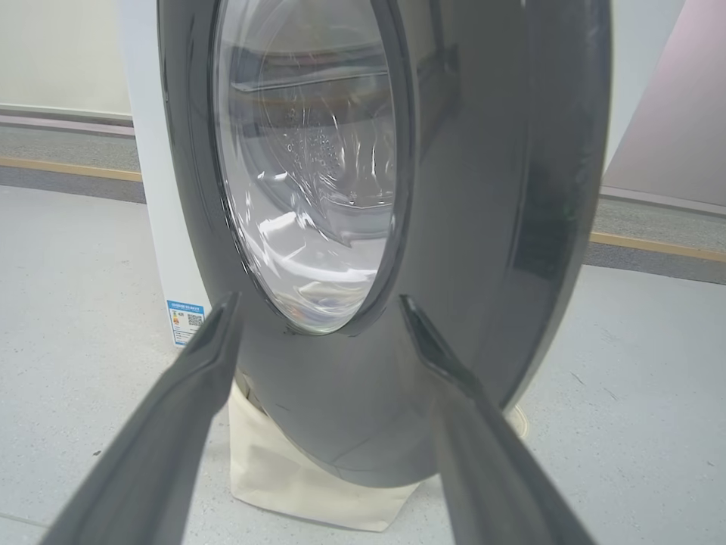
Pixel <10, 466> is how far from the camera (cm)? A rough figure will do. Approx. 47 cm
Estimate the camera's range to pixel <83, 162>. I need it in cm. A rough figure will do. Approx. 112 cm
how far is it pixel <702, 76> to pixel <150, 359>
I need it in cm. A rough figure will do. Approx. 184 cm
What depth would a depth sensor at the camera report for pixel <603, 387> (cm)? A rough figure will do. Approx. 82 cm
